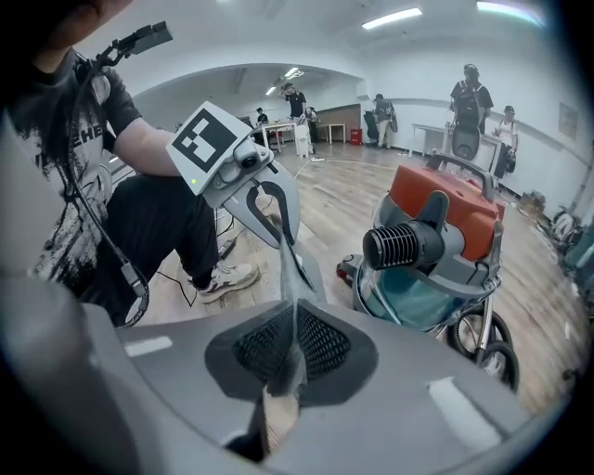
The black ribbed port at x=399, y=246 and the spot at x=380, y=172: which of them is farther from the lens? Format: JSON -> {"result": "spot at x=380, y=172"}
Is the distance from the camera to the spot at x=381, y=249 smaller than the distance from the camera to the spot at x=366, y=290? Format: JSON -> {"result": true}
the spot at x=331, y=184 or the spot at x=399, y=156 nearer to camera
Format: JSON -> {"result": "spot at x=331, y=184"}
